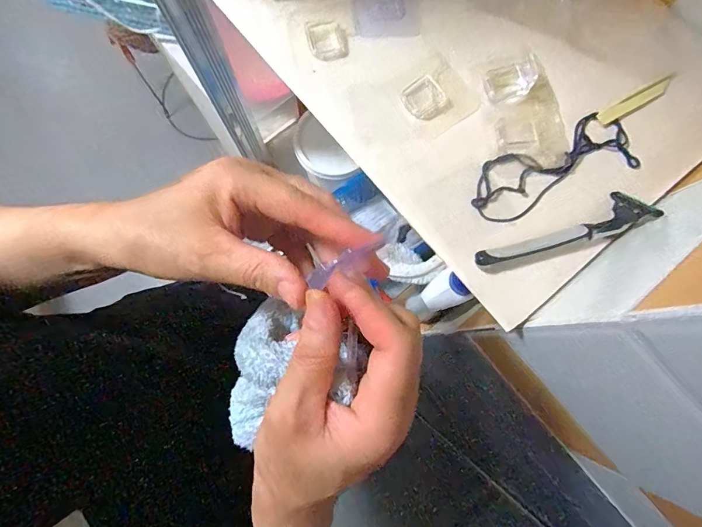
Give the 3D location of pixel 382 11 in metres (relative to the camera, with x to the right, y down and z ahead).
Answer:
(0.026, -0.209, 0.331)

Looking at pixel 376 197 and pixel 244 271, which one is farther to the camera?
pixel 376 197

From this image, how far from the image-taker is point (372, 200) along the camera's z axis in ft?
2.174

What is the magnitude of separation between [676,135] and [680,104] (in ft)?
0.088

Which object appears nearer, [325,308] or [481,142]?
[325,308]

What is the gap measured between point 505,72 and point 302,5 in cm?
17.4

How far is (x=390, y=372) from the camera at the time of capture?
187 mm

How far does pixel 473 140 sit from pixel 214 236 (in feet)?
0.688

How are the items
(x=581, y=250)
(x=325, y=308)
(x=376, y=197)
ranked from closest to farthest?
1. (x=325, y=308)
2. (x=581, y=250)
3. (x=376, y=197)

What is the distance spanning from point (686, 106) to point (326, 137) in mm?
443

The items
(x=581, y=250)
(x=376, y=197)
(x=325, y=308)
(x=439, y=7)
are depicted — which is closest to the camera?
(x=325, y=308)

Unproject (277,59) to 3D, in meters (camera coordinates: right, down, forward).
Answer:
(-0.059, -0.163, 0.320)

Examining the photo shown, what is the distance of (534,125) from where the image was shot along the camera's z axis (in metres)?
0.307

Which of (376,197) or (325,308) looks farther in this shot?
(376,197)

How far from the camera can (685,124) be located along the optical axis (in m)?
0.309

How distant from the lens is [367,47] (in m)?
0.325

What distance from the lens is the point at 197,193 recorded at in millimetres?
216

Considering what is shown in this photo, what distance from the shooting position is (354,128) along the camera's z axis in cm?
31.3

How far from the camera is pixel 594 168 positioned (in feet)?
0.995

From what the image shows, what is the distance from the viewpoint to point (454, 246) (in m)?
0.296

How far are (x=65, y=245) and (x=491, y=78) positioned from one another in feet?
1.049

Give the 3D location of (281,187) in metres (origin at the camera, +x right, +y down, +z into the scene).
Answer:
(-0.038, -0.041, 0.218)

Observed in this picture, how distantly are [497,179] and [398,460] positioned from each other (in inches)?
33.38
